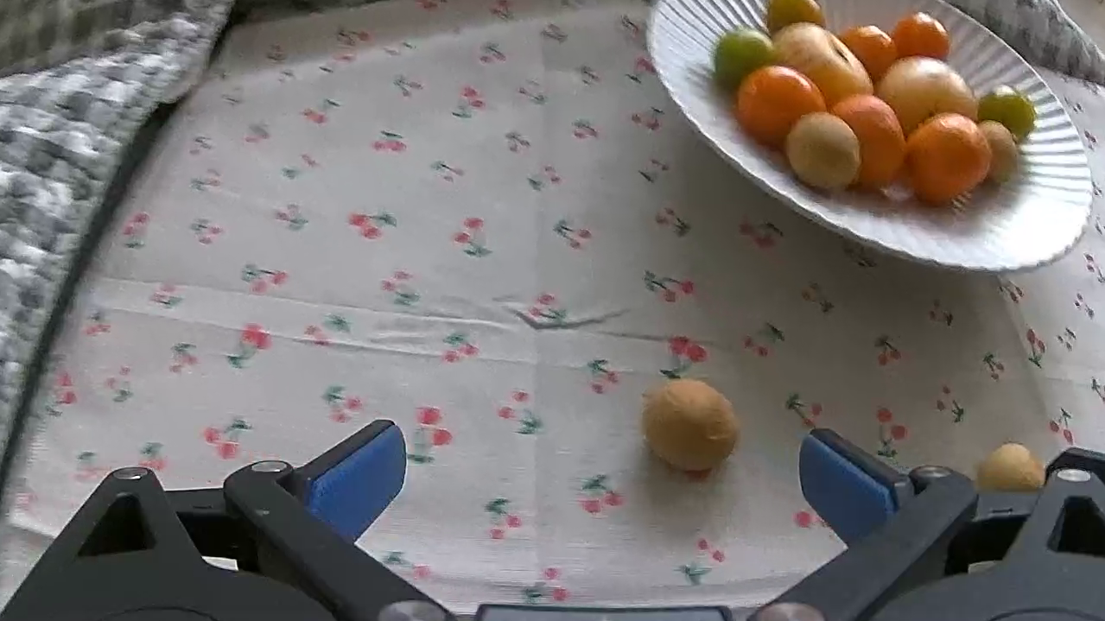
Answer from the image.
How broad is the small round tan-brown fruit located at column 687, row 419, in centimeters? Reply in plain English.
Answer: From the image, the width of the small round tan-brown fruit located at column 687, row 419 is estimated at 2.9 centimeters.
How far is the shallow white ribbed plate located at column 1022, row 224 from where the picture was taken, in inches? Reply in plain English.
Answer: The estimated depth of the shallow white ribbed plate located at column 1022, row 224 from the camera is 8.7 inches.
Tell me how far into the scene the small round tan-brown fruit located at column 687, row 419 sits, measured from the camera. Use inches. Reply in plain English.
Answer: The small round tan-brown fruit located at column 687, row 419 appears at a camera distance of 7.1 inches.
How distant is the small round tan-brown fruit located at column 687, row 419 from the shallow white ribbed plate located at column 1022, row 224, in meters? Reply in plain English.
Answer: Going straight from the shallow white ribbed plate located at column 1022, row 224 to the small round tan-brown fruit located at column 687, row 419 covers 0.164 meters.
